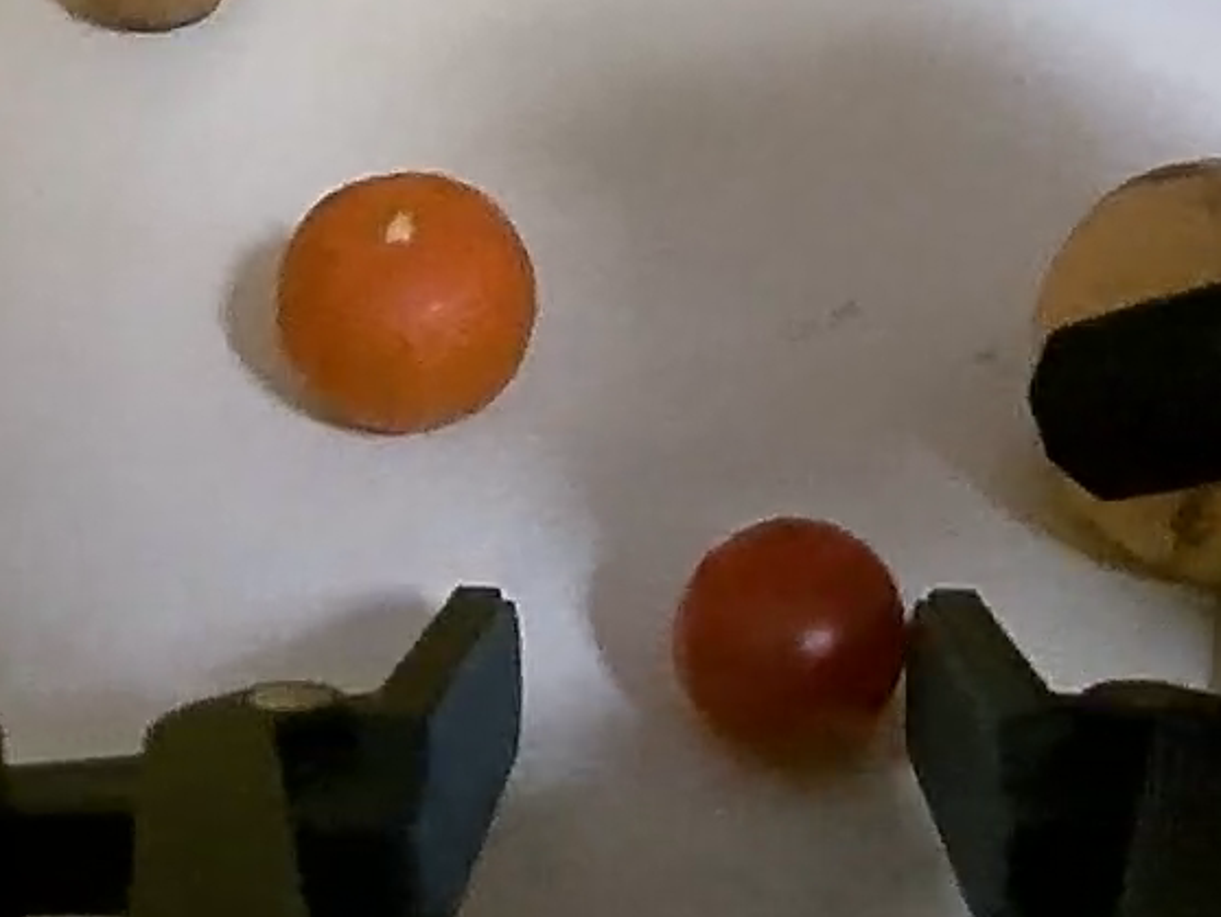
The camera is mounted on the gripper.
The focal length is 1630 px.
1. Is less or more of the orange fruit @ x=410, y=289 found on the photo's left half than on its right half?
More.
2. Which half, bottom or top, does the orange fruit @ x=410, y=289 occupy after the frame is given a three-quarter turn anticlockwise?
Top.
